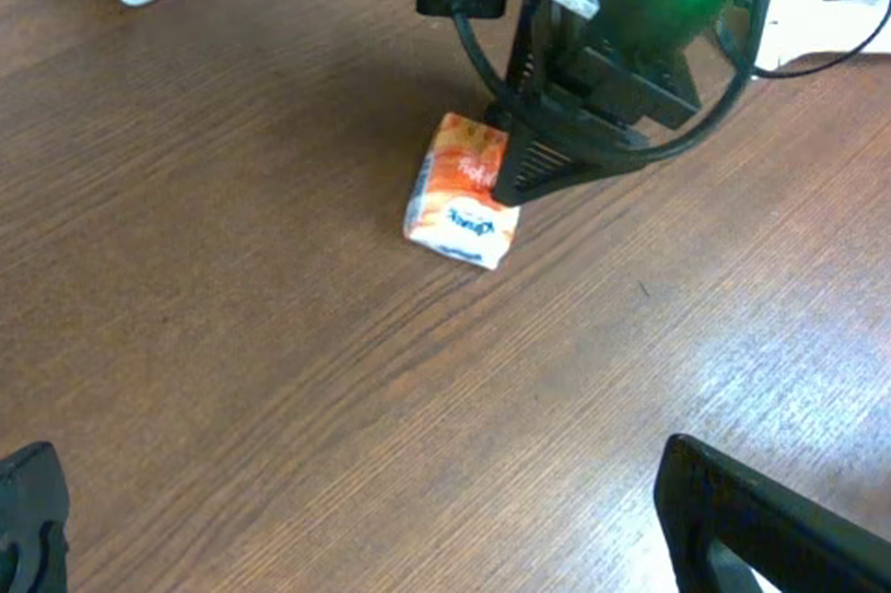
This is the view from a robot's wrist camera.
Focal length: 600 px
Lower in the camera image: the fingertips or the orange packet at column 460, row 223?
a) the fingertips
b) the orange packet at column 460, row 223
a)
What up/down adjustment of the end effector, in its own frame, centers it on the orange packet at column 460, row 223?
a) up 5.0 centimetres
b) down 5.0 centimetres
b)
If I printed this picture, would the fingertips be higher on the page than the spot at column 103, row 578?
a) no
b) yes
b)
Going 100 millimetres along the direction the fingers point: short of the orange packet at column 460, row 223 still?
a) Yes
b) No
a)
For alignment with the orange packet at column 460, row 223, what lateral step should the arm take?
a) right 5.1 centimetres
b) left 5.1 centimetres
a)
